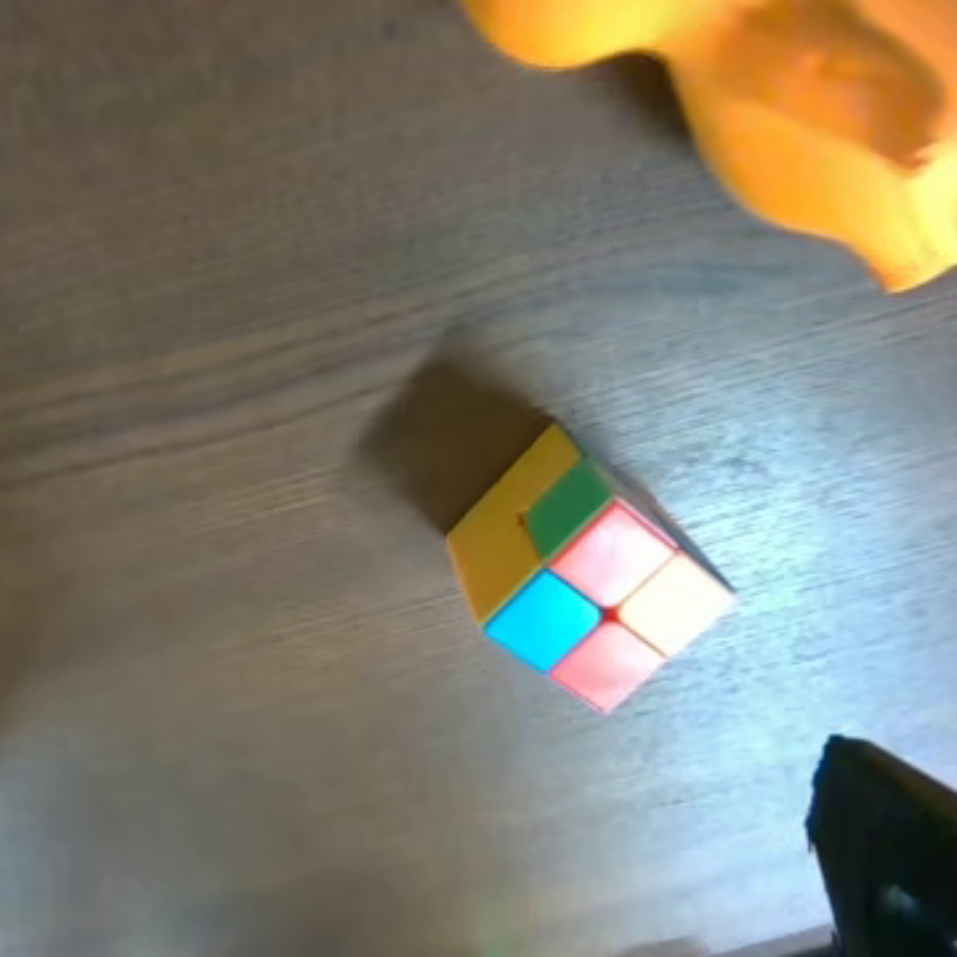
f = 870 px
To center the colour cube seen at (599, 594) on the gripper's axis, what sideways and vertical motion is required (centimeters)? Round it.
6 centimeters right and 5 centimeters down
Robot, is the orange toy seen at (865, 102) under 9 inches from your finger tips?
Yes
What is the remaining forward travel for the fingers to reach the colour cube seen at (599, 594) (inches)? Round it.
5 inches
